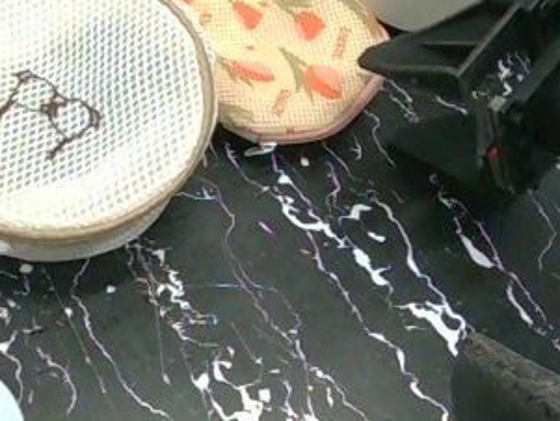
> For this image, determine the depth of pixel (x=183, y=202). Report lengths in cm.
48.6
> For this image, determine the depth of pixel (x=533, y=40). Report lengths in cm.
43.6
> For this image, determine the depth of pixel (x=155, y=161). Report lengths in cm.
40.2
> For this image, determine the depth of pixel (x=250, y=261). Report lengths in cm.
47.1
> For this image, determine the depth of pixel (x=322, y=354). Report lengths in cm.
44.7
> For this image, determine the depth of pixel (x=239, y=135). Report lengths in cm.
50.1
